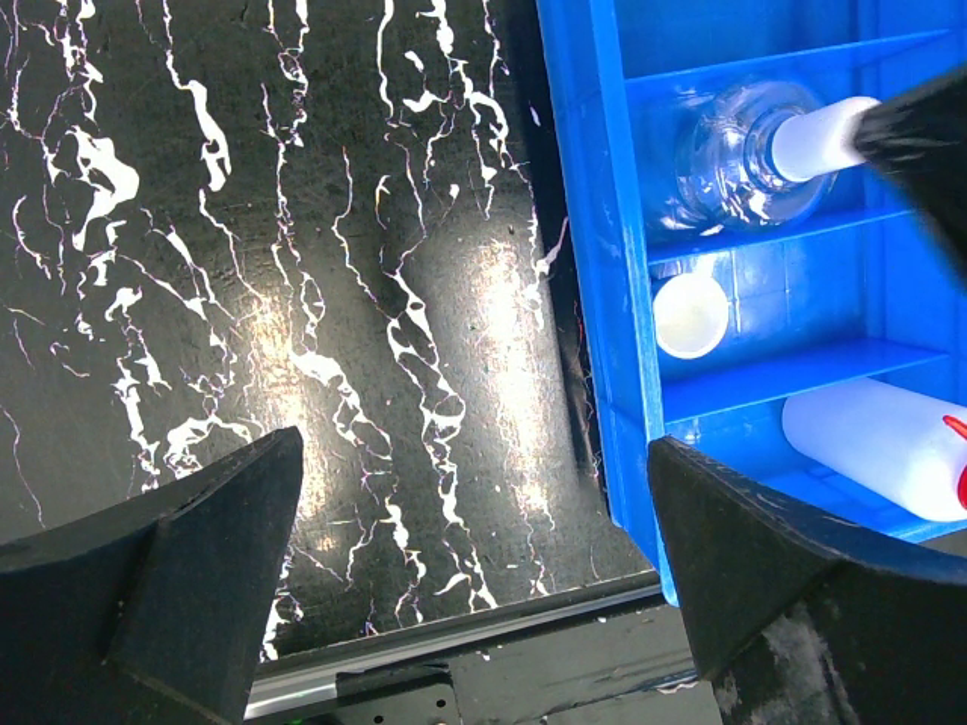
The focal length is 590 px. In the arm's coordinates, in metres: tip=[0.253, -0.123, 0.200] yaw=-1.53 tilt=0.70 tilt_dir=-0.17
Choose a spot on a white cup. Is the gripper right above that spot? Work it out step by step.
White cup: pixel (689, 308)
Where the gripper would land: (420, 339)
Error right in the image ≈ 0.137 m
Error up in the image ≈ 0.022 m
Image right, in the arm's axes = (cos(yaw), sin(yaw)) = (cos(-1.53), sin(-1.53)) = (0.041, -0.999)
Image up, in the arm's axes = (-sin(yaw), cos(yaw)) = (0.999, 0.041)
Move = error right · image right + error up · image up = 0.137 · (0.041, -0.999) + 0.022 · (0.999, 0.041) = (0.028, -0.136) m
Target = tip + move = (0.253, -0.123) + (0.028, -0.136) = (0.281, -0.259) m
Distance to move = √(0.028² + (-0.136)²) = 0.139 m
Lined up (within 0.02 m)? 0.139 ≥ 0.02, so no
